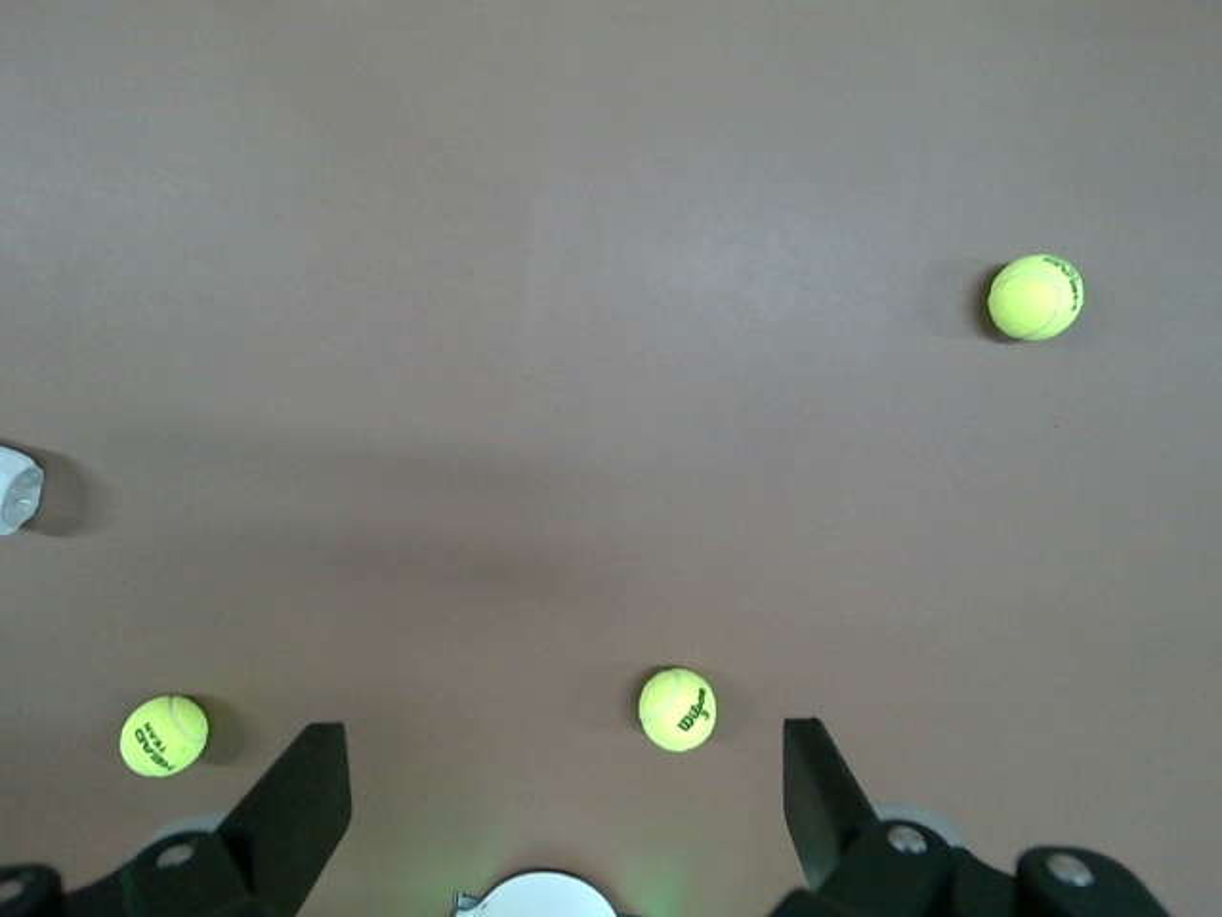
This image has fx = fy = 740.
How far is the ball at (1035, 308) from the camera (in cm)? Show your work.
Physical size ≈ 6.6 cm
Edge pixels: (1035, 255), (1035, 339)
Apparent size = 339 − 255 = 84 px
Distance = focal length × physical size / apparent size = 740 × 6.6 / 84 = 58.1 cm
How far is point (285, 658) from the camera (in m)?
0.686
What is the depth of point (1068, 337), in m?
0.629
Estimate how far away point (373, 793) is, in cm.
70.8
